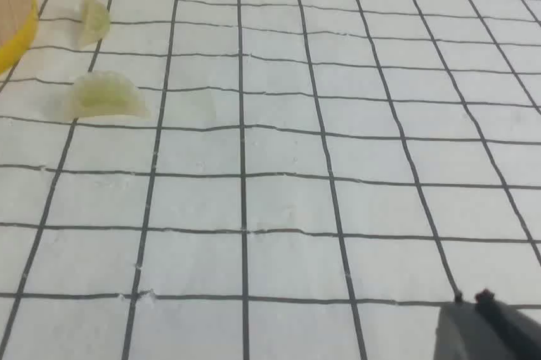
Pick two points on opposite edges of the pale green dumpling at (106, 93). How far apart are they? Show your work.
Actual size ≈ 4.6 cm
Edges: (62, 96), (140, 92)
Size in pixels = √((140 − 62)² + (96 − 92)²) = 78 px
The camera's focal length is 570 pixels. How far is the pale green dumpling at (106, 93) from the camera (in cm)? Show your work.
Depth = focal length × actual size ÷ size in pixels = 570 × 4.6 ÷ 78 = 33.6 cm
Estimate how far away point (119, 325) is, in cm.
24.0
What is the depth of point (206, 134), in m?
0.334
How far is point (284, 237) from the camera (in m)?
0.280
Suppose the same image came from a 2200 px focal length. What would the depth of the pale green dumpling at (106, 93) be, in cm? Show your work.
Depth = focal length × actual size ÷ size in pixels = 2200 × 4.6 ÷ 78 = 129.7 cm
